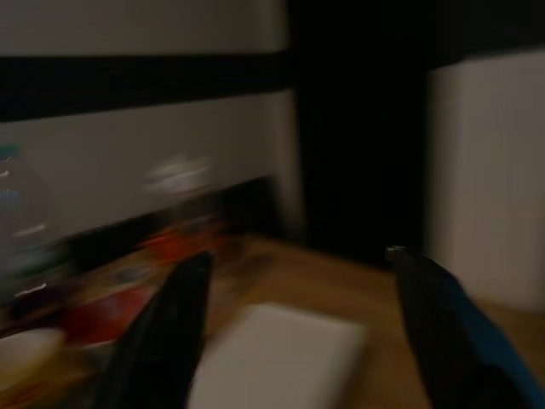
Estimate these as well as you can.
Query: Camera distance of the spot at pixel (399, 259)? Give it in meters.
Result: Approximately 0.100 m.
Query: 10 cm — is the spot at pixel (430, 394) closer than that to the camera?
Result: Yes.
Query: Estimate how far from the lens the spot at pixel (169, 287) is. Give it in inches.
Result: Its depth is about 3.4 in.
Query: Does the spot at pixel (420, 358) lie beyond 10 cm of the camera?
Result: No.
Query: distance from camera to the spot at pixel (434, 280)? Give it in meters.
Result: I'd say 0.084 m.
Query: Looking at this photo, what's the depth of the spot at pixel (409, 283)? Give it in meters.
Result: It's 0.090 m away.
